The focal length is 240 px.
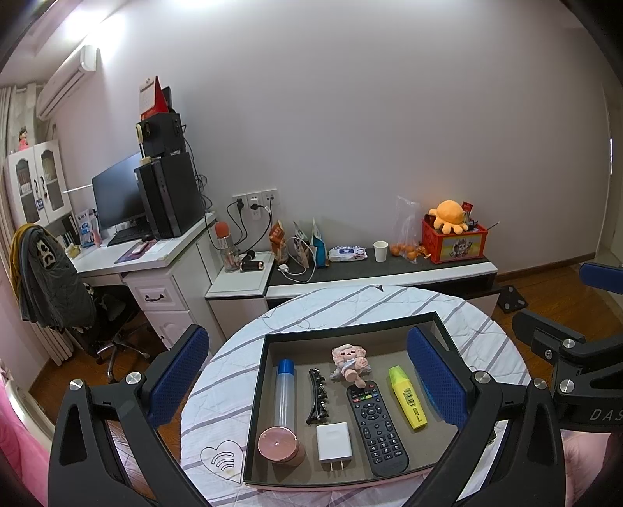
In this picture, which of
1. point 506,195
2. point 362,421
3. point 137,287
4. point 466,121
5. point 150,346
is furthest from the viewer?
point 150,346

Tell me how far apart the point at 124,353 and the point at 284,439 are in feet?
5.670

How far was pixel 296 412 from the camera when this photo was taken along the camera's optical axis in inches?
11.14

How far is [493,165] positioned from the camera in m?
1.011

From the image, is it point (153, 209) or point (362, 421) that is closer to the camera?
point (362, 421)

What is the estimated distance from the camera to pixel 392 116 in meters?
0.976

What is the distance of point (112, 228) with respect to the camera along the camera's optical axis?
1273mm

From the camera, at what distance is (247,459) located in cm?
18.8

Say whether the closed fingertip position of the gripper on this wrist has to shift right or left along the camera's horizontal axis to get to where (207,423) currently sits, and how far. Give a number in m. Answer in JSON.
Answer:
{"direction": "left", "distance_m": 0.145}

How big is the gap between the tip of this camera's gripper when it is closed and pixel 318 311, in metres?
0.352

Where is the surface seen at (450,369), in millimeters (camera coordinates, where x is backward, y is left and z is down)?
(-69, -53, 41)

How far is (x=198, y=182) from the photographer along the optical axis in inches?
46.72

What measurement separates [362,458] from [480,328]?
12.01 inches

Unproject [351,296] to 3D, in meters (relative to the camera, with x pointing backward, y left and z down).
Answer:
(-0.496, -0.097, 0.085)

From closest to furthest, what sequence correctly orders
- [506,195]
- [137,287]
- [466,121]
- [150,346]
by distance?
[137,287], [466,121], [506,195], [150,346]

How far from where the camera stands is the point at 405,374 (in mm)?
294

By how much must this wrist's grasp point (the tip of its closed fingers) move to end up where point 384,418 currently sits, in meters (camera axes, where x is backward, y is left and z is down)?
(-0.110, -0.100, 0.169)

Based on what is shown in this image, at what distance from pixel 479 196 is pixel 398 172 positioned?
21.71 inches

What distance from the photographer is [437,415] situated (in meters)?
0.233

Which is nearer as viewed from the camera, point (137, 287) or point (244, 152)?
point (137, 287)

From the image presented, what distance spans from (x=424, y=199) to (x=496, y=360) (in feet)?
3.431

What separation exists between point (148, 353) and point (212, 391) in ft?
4.349

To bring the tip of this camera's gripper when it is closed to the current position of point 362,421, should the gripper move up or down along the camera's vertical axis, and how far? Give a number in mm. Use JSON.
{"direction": "down", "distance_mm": 172}

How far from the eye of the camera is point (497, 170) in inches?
40.07

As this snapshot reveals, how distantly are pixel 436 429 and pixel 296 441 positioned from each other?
0.598ft

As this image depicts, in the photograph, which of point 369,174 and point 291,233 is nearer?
point 369,174

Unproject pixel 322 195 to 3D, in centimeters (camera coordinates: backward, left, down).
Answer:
(-119.1, -8.7, -30.8)
